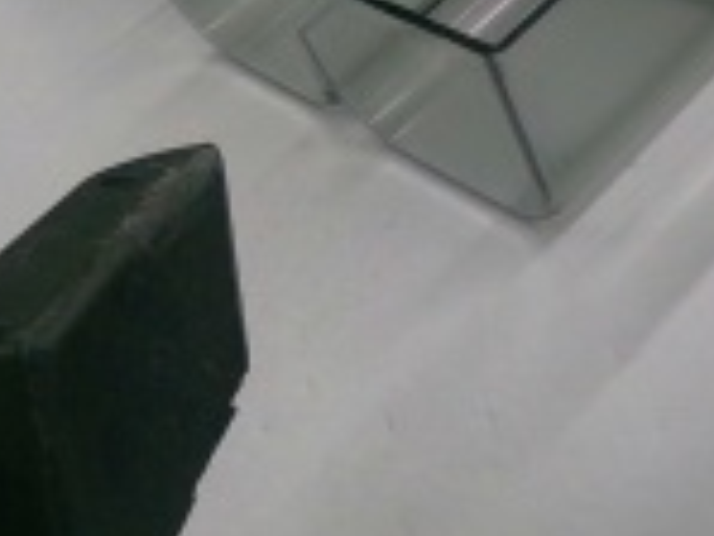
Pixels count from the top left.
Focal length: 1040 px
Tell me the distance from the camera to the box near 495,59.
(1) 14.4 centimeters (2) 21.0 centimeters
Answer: (1) 14.4 centimeters
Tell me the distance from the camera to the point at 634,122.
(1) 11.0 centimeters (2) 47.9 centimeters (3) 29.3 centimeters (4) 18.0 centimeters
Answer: (4) 18.0 centimeters
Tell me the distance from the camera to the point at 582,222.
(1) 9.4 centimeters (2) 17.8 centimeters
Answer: (2) 17.8 centimeters
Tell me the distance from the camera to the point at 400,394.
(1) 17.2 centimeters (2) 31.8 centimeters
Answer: (1) 17.2 centimeters
